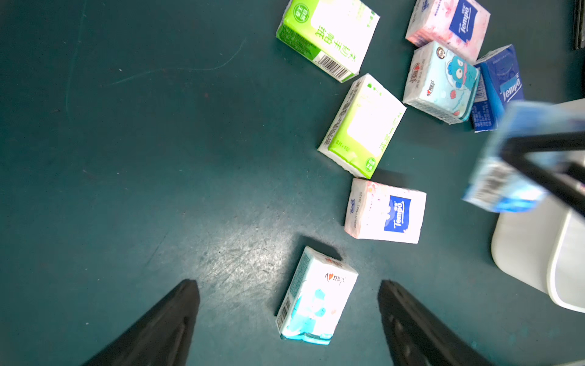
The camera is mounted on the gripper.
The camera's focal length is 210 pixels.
In the pointing direction, the distance still to close between the jaws and the cartoon packet near (317, 298) is 0.056 meters.
On the wrist cam picture, the cartoon packet near (317, 298) is away from where the fingers aim, vertically, by 0.083 meters down.
Measured against the claw, the cartoon packet near (317, 298) lies right.
